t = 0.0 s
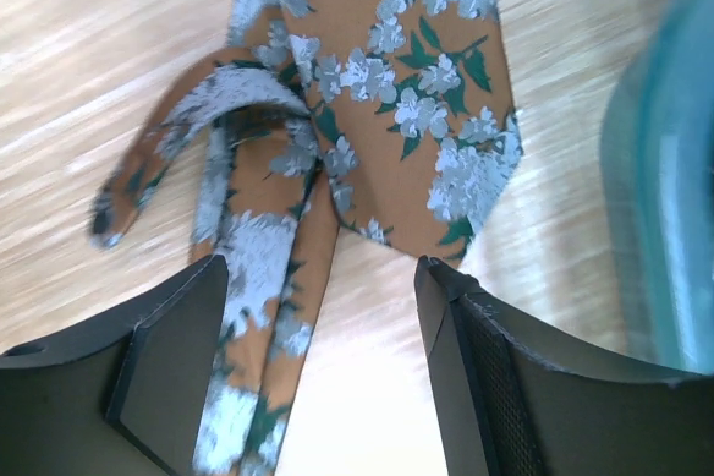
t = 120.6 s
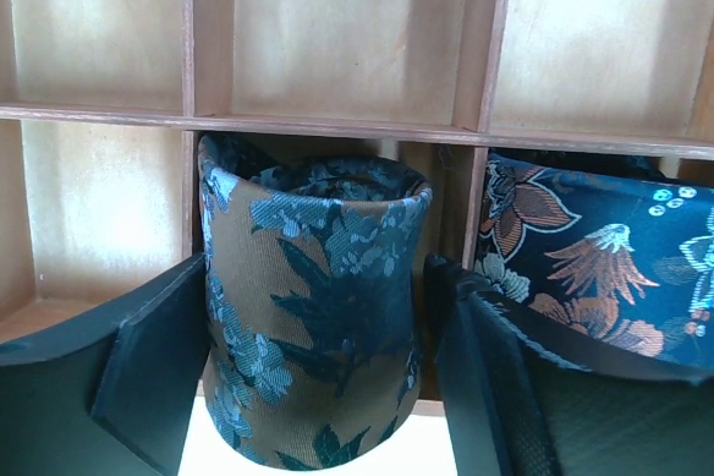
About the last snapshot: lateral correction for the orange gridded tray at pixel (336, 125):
0.5cm right.
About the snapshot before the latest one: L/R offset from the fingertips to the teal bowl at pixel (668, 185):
8.3cm right.
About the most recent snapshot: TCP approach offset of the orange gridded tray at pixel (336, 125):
2.6cm.
